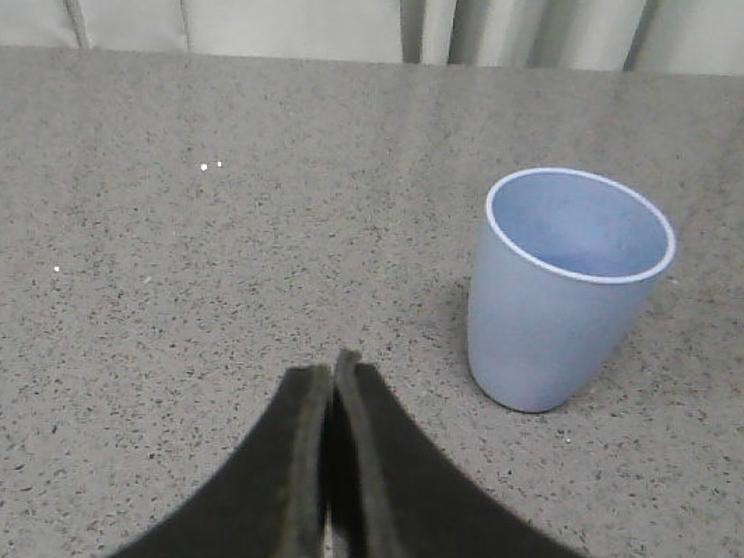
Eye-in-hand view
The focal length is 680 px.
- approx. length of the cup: 117mm.
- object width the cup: 72mm.
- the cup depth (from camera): 344mm.
